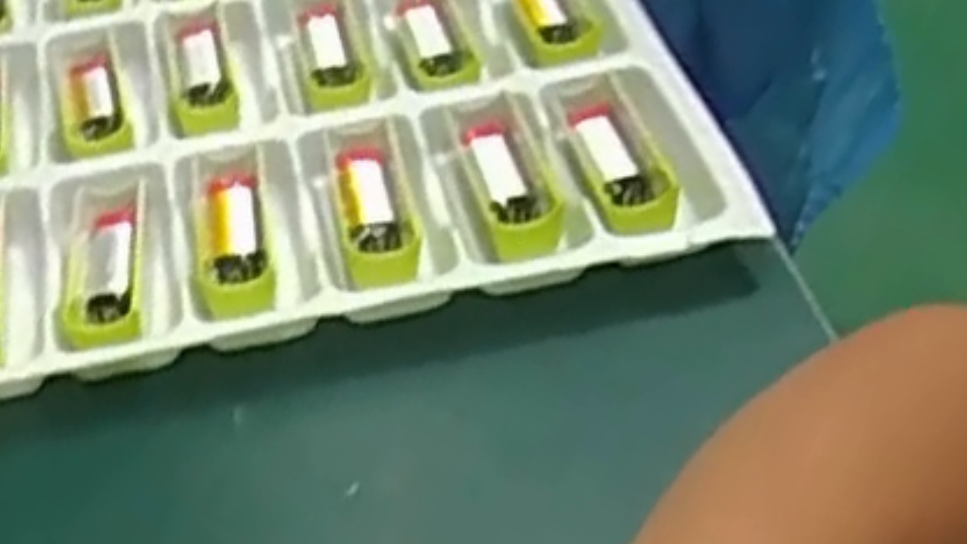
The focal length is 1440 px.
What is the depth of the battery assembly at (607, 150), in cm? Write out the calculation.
Edge pixels: (583, 110), (638, 206)
Physical size ≈ 4.2 cm
Size in pixels = √((638 − 583)² + (206 − 110)²) = 111 px
Depth = focal length × physical size ÷ size in pixels = 1440 × 4.2 ÷ 111 = 54.5 cm
